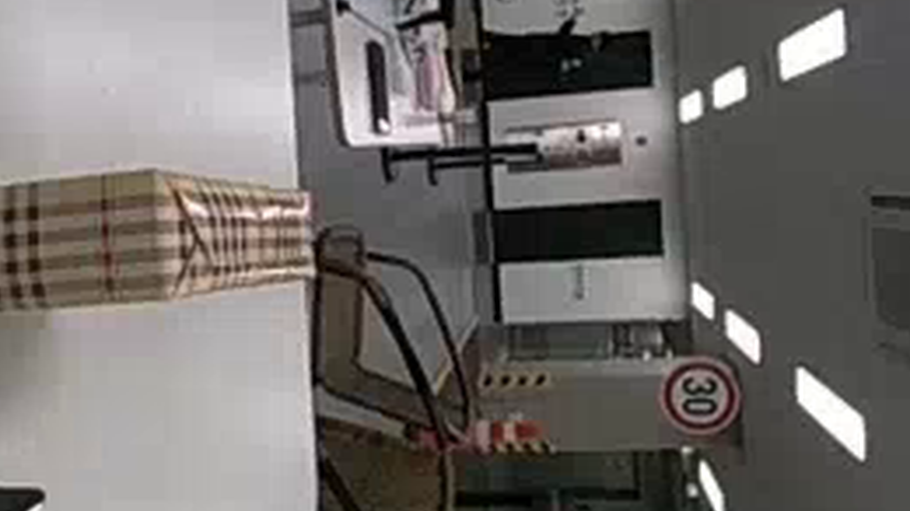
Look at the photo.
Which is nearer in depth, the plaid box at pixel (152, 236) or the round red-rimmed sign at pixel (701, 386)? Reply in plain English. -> Between the plaid box at pixel (152, 236) and the round red-rimmed sign at pixel (701, 386), the one more in the foreground is the plaid box.
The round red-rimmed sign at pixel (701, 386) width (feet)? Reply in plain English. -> The round red-rimmed sign at pixel (701, 386) measures 1.5ft across.
